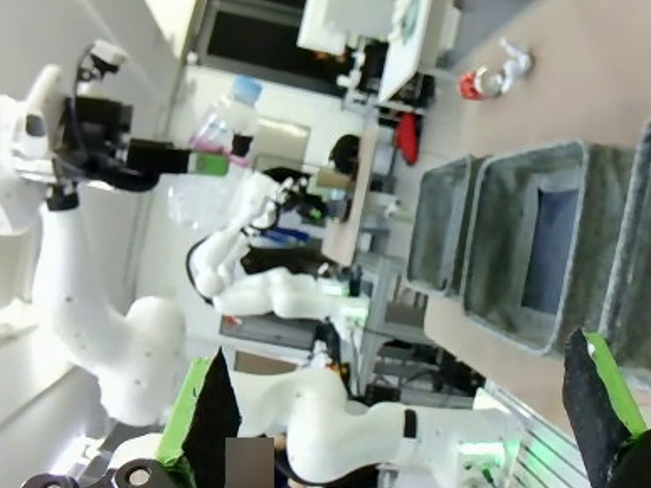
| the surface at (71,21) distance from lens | 324.4 centimeters |
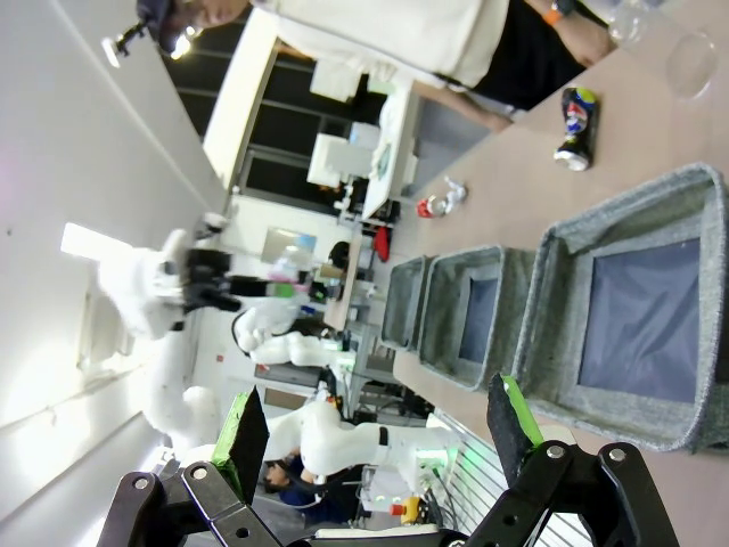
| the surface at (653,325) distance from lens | 35.1 centimeters |
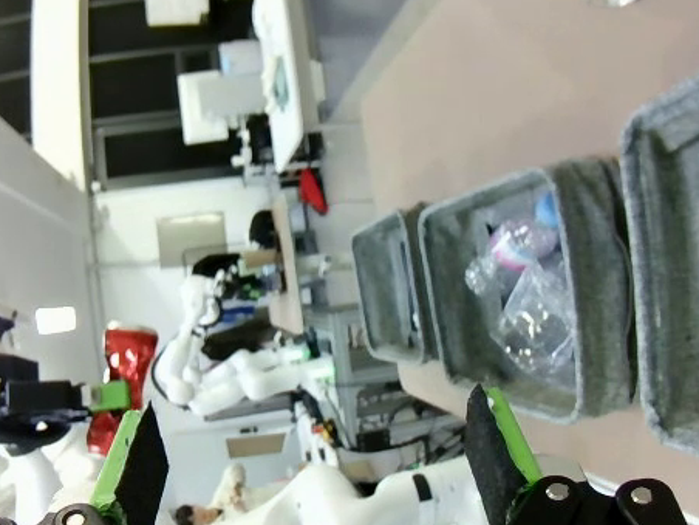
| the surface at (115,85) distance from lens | 545.7 centimeters |
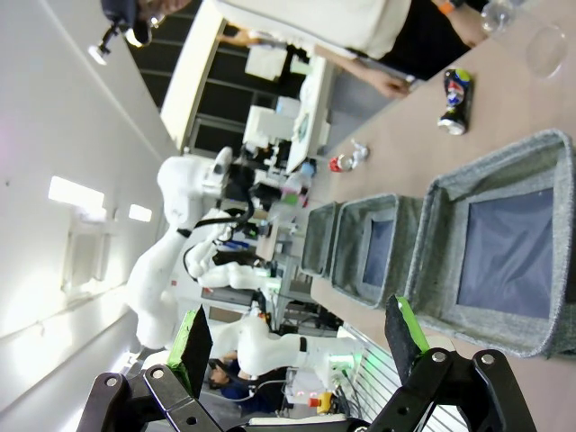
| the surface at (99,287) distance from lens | 328.4 centimeters |
